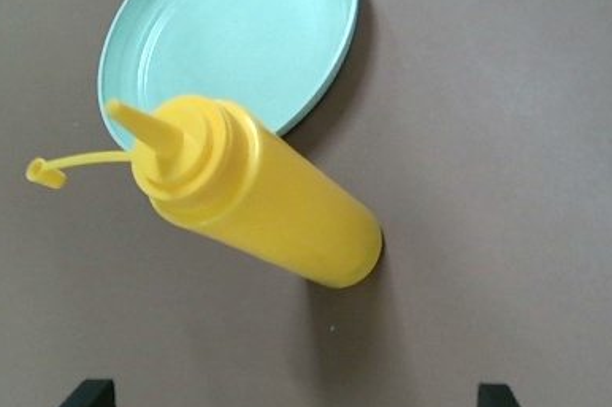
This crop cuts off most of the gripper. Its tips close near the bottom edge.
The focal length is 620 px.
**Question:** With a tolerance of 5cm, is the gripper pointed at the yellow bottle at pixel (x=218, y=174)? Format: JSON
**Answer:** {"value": false}

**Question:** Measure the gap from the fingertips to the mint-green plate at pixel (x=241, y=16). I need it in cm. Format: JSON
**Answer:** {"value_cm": 31.3}

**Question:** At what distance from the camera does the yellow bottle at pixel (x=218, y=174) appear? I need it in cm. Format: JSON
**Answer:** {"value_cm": 19.1}

